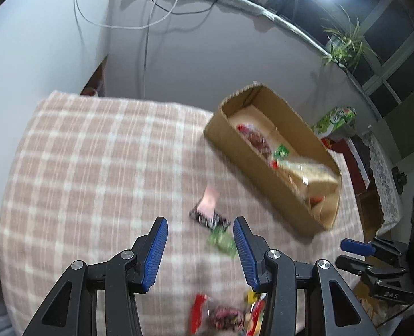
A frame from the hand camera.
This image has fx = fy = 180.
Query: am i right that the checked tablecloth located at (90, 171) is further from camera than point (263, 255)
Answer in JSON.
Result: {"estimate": true}
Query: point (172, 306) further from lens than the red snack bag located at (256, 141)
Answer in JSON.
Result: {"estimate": false}
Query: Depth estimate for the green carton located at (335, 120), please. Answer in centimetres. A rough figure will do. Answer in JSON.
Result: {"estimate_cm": 75}
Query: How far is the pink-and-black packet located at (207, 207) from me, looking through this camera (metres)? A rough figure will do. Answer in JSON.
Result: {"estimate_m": 0.21}
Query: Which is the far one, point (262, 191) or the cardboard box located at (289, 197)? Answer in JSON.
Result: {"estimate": "point (262, 191)"}
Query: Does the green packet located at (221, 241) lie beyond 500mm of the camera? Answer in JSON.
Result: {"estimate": false}
